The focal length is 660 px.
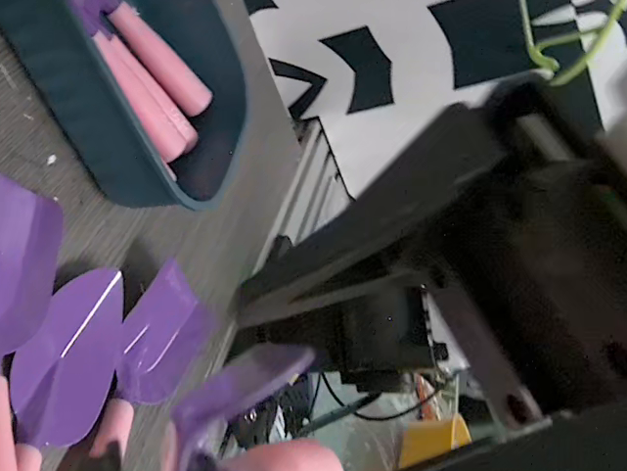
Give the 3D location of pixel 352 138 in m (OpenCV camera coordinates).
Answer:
(0.043, -0.117, 0.863)

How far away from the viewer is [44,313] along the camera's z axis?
0.345m

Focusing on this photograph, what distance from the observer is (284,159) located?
738 millimetres

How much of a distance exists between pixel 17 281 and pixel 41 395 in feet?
0.200

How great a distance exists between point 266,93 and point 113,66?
1.090 ft

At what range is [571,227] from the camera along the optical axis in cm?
18.8

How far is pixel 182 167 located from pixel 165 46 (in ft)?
0.276

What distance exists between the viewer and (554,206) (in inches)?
7.47

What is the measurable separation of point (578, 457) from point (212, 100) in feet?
1.283

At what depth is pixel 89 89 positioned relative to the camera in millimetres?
351

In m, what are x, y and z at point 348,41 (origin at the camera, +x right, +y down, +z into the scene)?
(0.038, -0.215, 0.792)

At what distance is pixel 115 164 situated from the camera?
1.278ft

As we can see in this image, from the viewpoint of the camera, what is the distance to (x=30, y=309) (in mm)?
332

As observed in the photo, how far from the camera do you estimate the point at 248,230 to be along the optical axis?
62.5 cm

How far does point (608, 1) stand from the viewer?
73.4 centimetres

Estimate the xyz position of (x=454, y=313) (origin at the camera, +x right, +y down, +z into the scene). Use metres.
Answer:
(0.040, 0.021, 0.229)

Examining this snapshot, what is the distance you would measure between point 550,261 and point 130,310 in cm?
28.3

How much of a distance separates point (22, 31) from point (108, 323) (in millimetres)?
172
